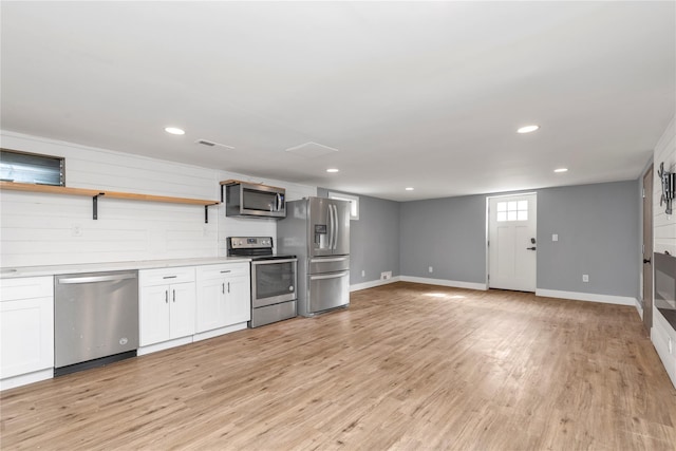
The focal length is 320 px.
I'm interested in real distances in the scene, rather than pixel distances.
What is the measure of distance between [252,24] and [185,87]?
0.87 metres

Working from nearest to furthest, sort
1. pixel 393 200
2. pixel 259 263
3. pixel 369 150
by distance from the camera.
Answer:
pixel 369 150, pixel 259 263, pixel 393 200

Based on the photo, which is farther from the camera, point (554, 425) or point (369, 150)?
point (369, 150)

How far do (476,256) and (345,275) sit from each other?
340cm

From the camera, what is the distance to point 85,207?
344 cm

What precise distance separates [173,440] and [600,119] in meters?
3.89

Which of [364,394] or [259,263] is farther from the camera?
[259,263]

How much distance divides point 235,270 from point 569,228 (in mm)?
5978

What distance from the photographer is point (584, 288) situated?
19.4 ft

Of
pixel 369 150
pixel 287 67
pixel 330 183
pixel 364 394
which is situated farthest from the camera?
pixel 330 183

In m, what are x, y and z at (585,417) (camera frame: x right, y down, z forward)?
(1.64, 1.27, 2.15)

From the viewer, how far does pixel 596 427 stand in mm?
2041

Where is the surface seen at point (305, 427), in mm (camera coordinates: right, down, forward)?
(-205, 1281, 2061)

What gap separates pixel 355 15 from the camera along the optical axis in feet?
4.74

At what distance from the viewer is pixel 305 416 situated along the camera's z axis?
218 cm

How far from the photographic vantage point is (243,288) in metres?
4.21

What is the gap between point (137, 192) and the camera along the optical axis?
3.85 metres

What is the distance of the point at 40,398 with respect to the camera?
2.43 m

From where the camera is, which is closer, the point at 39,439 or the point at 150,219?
the point at 39,439

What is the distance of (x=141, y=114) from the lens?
8.49 ft

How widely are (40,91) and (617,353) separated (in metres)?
5.43

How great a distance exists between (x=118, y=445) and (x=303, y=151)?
113 inches

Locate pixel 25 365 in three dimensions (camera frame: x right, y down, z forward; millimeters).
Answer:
(-2513, 1131, 2613)
